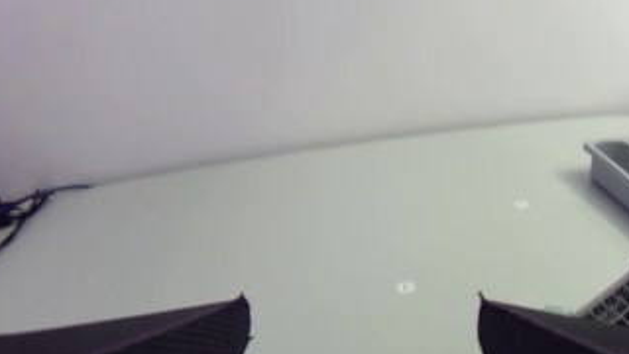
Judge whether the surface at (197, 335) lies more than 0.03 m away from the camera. Yes.
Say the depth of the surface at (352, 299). 45.5 cm.
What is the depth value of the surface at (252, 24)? 68.0 cm.
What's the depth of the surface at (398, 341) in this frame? 39.7 cm.
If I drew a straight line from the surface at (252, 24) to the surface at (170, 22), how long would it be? 13.4 cm.
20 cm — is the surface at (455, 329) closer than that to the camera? No.
